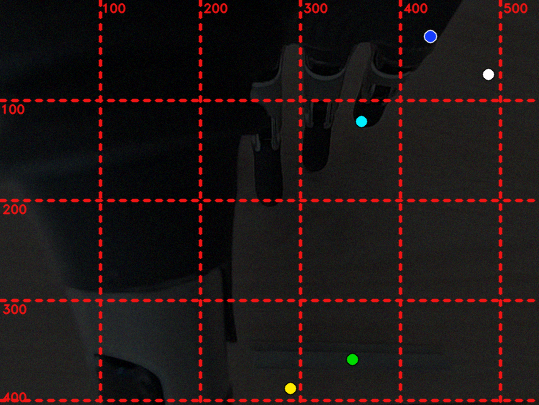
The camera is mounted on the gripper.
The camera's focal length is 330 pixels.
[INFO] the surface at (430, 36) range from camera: 9 cm
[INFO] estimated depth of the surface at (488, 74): 23 cm
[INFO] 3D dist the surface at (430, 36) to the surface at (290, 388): 19 cm
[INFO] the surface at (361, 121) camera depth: 17 cm
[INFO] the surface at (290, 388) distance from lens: 19 cm
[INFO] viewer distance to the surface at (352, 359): 19 cm
